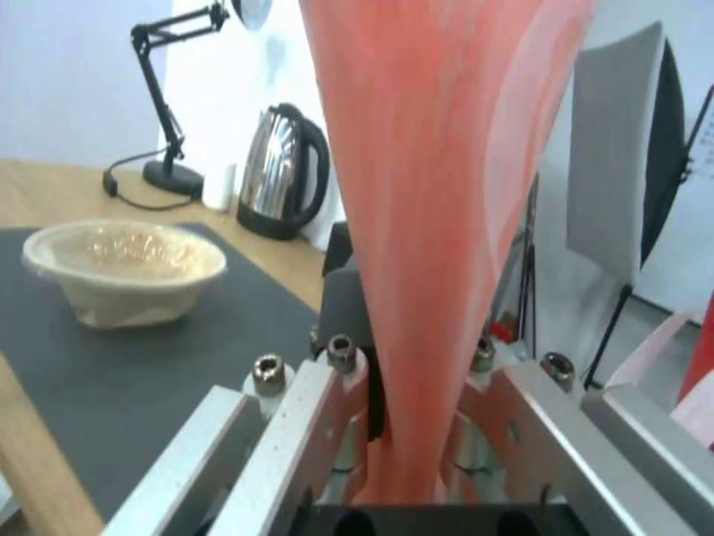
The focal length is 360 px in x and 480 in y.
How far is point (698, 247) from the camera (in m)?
2.01
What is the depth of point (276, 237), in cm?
85.4
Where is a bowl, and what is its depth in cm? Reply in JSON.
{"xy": [145, 265], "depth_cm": 49.4}
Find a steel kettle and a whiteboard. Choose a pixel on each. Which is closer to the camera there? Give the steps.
Steel kettle: pixel (271, 196), depth: about 83.2 cm
Whiteboard: pixel (675, 280), depth: about 207.6 cm
Comparison: 83.2 < 207.6
Closer: steel kettle
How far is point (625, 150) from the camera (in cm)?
135.5
